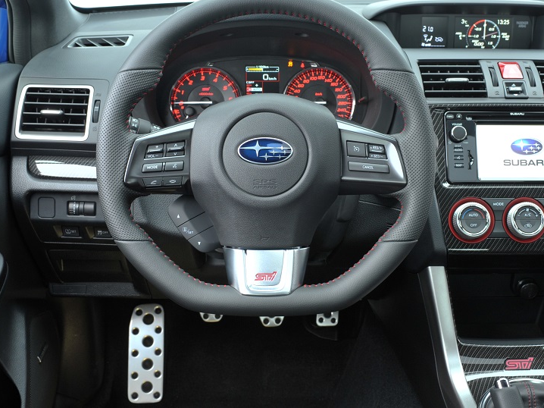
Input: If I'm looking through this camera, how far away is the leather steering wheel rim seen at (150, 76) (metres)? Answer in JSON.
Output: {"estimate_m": 0.964}
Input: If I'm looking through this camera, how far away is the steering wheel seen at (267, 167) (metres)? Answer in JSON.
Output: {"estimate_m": 0.960}
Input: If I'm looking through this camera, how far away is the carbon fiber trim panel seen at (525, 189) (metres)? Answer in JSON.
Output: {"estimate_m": 1.184}
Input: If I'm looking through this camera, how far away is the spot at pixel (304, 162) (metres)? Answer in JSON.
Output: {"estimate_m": 0.965}
